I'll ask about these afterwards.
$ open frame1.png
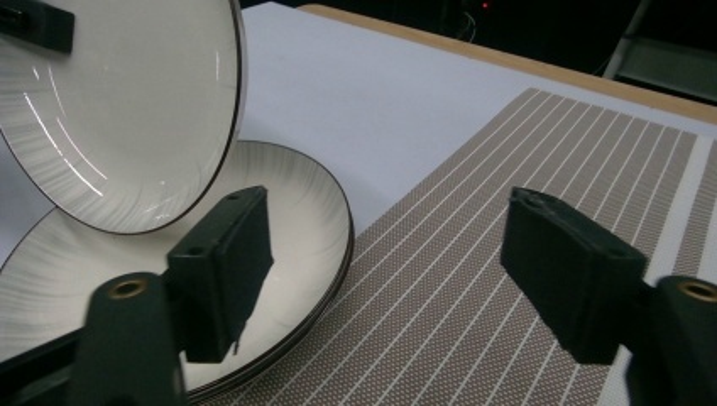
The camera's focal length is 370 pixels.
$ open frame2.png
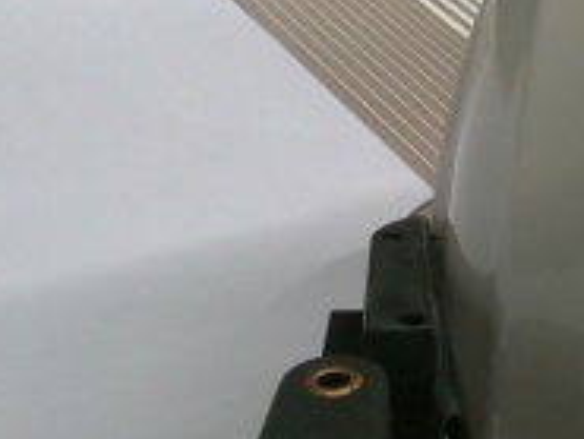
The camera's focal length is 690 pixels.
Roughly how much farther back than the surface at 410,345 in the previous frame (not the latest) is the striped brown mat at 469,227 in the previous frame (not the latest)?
around 2.3 inches

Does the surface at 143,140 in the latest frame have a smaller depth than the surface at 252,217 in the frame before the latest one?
no

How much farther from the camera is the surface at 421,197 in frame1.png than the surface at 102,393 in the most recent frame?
2.7 inches

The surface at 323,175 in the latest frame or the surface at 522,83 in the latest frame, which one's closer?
the surface at 522,83 in the latest frame

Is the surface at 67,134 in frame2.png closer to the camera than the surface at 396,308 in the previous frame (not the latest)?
no

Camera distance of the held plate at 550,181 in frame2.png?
around 2.6 inches

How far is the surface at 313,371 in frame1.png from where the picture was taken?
around 7.1 inches

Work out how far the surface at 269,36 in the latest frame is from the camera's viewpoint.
around 15.2 inches

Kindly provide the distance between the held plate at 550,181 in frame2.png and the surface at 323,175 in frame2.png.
around 9.5 inches

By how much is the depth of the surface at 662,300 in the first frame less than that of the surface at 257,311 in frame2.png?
7.0 inches

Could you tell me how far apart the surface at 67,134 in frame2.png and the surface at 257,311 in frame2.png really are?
around 4.2 inches

